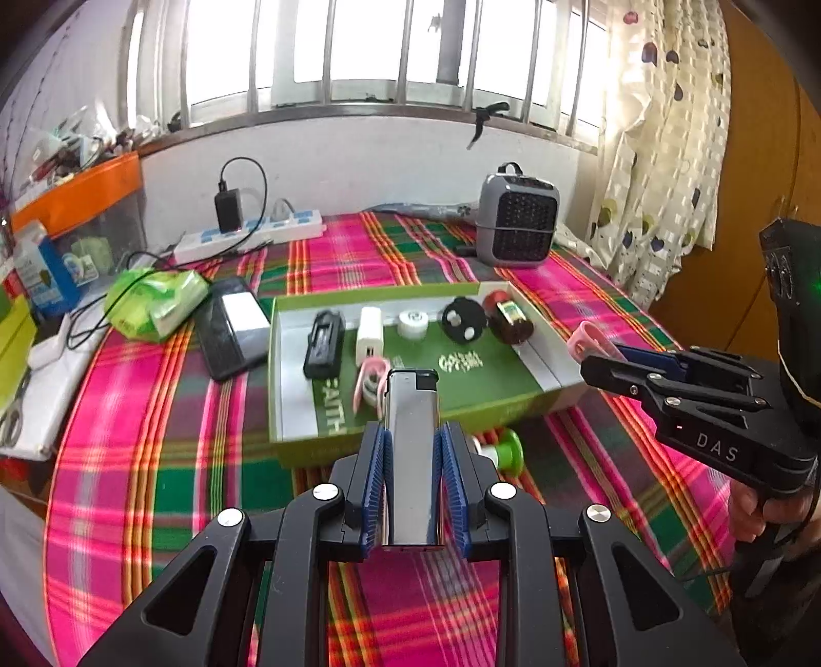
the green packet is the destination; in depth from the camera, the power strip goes closer
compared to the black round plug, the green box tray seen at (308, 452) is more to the left in this shot.
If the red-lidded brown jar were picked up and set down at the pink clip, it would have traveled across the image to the left.
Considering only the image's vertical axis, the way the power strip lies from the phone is up.
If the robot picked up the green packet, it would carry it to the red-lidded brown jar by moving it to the right in the frame.
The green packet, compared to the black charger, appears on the left side in the image.
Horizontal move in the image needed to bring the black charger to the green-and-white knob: right.
